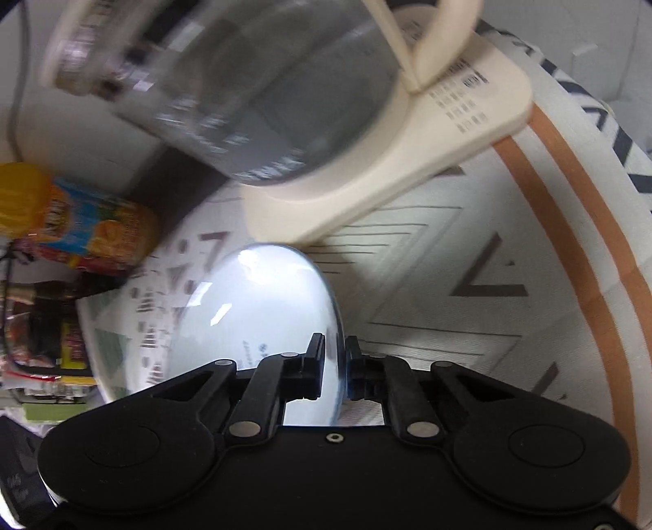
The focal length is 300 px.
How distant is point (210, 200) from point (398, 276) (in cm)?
20.1

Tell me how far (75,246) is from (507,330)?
0.407 meters

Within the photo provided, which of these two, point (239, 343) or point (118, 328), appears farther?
point (118, 328)

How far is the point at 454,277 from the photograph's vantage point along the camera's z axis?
16.2 cm

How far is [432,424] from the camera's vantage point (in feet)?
0.189

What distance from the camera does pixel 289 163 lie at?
0.145m

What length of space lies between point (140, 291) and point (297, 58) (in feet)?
1.138

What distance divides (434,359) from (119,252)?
13.79 inches

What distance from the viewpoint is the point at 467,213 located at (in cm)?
16.5

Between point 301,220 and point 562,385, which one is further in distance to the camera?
point 301,220

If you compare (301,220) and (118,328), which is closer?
(301,220)

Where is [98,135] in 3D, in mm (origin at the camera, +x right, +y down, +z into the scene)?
(-269, -151, 239)

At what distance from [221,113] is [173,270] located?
0.784ft

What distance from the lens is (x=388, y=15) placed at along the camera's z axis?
0.357ft

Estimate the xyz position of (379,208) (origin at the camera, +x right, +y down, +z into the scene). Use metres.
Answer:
(0.029, -0.038, 0.192)

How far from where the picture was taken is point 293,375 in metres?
0.098

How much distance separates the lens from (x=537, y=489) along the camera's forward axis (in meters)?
0.032

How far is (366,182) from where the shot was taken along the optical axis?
0.572 ft

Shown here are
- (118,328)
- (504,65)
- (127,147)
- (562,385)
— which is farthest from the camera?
(118,328)

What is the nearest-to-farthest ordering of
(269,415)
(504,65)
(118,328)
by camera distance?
(269,415) → (504,65) → (118,328)

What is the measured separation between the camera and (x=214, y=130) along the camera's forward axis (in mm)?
114

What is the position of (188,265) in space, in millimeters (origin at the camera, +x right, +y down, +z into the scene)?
(-149, -3, 282)

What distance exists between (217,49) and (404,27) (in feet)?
0.597
